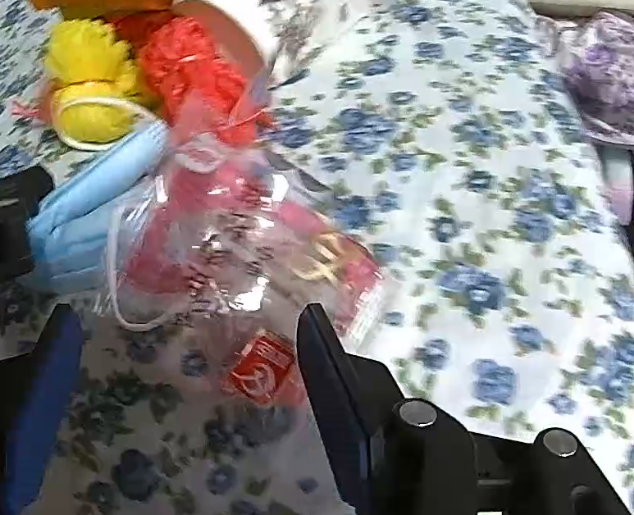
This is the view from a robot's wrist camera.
Comparing how far the spot at (544,377) and the spot at (249,89) are from the camera, the farther is the spot at (249,89).
In this image, the depth of the spot at (234,452) is roughly 5.4 in.
Of the spot at (272,489) and the spot at (88,343), the lower depth value goes to the spot at (272,489).
The distance between the lens and the spot at (393,38) is 9.3 in.
